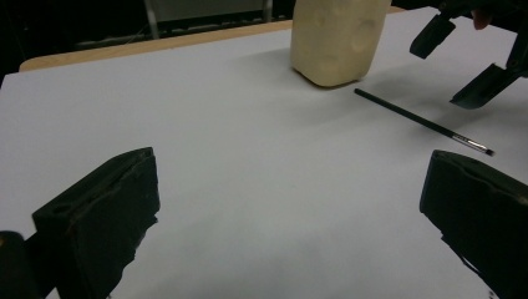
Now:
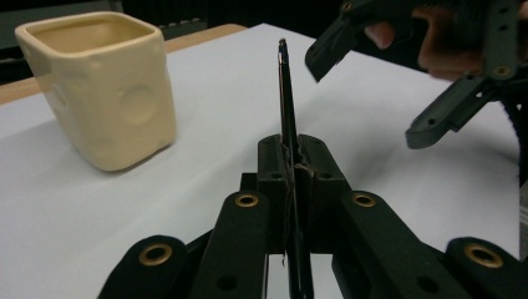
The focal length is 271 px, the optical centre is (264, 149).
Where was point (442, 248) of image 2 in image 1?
out of view
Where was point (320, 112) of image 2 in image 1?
hidden
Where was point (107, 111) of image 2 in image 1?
[346, 34]
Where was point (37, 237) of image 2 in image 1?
[281, 111]
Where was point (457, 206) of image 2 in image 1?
out of view
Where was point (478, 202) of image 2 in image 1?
out of view
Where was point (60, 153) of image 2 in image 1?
[281, 71]
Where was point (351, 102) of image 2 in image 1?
out of view
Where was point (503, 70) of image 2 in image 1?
moved
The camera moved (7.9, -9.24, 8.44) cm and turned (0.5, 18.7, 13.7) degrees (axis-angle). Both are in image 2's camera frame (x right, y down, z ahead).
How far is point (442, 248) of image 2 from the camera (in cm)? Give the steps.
Match in image 1: out of view, so can't triangulate
Depth ~ 21.3 cm
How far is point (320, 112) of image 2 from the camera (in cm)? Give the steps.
Match in image 1: hidden, so can't triangulate
Depth ~ 34.9 cm
